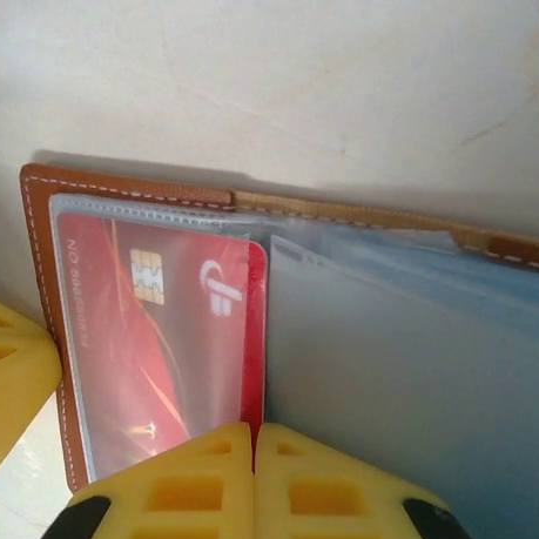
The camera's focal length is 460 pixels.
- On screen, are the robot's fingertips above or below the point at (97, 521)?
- above
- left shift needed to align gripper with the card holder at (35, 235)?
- yes
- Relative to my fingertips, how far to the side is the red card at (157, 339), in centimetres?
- left: 2 centimetres
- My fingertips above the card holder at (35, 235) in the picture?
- no
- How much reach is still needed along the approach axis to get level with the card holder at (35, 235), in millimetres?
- 36 millimetres
